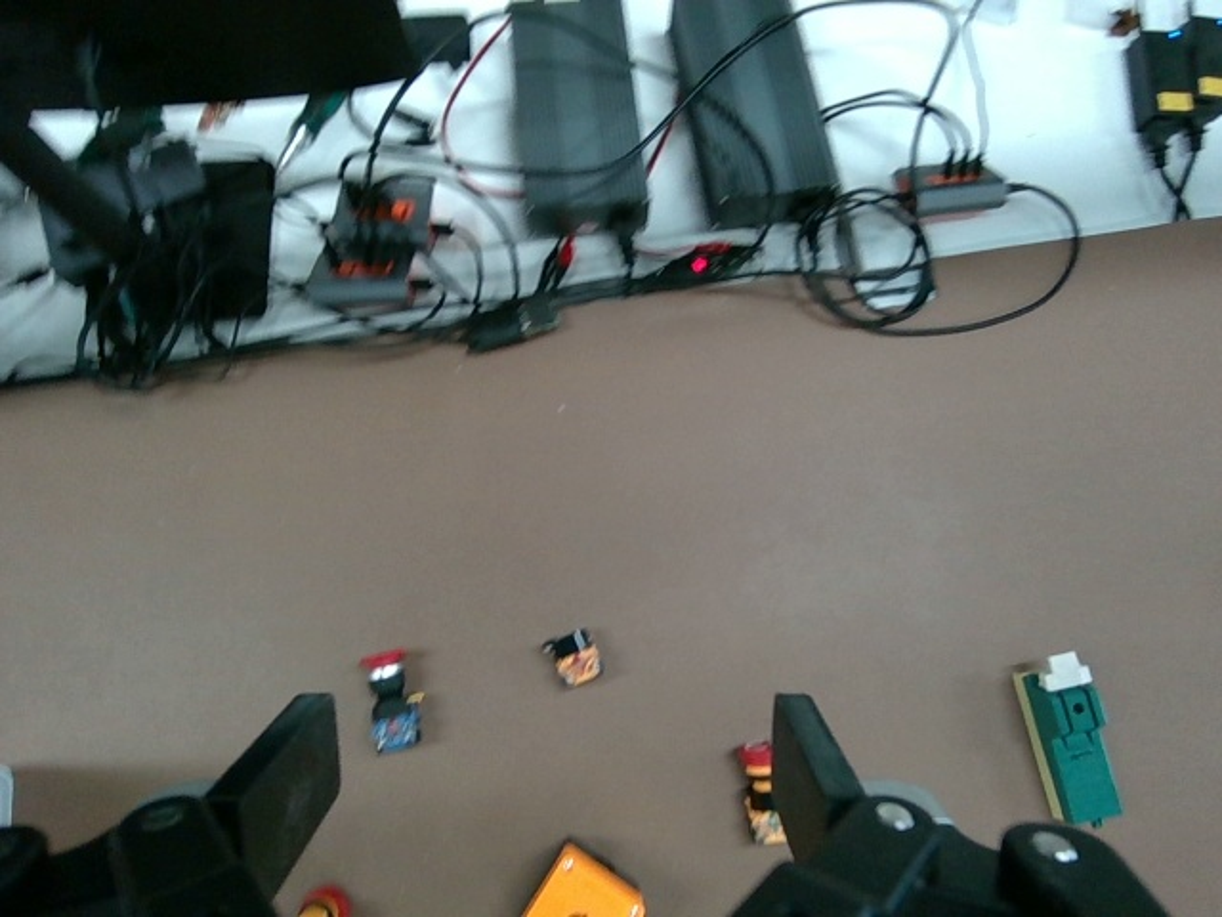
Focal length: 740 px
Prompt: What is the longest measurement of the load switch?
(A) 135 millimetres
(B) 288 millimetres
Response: (A) 135 millimetres

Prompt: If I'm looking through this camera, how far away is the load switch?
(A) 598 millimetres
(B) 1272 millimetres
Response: (A) 598 millimetres

